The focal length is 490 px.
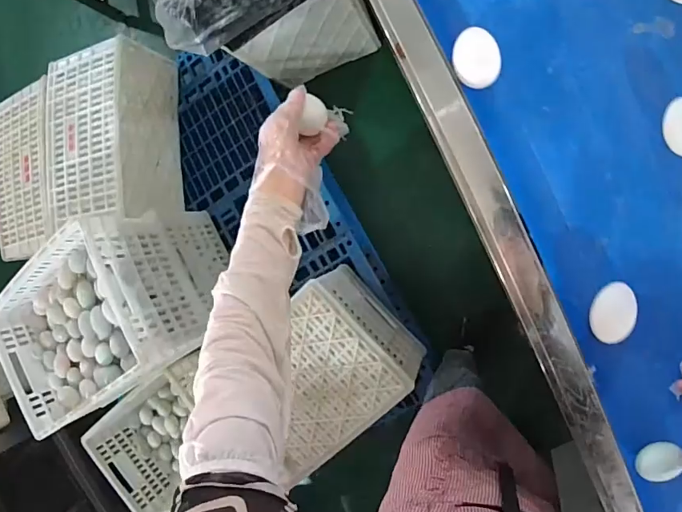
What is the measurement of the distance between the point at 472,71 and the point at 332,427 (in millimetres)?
830

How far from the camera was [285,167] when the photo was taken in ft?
1.570

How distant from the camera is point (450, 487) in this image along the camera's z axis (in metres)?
0.575

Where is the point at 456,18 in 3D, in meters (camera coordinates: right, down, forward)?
(0.111, -0.245, 0.454)

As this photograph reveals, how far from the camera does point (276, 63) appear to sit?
3.873 feet

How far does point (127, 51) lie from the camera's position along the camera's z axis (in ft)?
3.524

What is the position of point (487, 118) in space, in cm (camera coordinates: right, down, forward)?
(14.2, -13.7, 45.9)

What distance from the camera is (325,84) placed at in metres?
1.453

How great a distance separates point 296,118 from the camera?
1.721ft

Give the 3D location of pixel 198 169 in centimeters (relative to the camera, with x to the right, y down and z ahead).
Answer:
(-41.2, -23.6, 134.6)

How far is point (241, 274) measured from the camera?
0.422 m

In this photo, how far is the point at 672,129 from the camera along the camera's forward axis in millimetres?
393

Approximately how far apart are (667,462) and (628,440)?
54mm

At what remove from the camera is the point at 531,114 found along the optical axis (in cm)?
44.8

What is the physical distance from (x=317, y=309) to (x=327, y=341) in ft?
0.228

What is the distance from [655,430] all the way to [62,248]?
1058mm
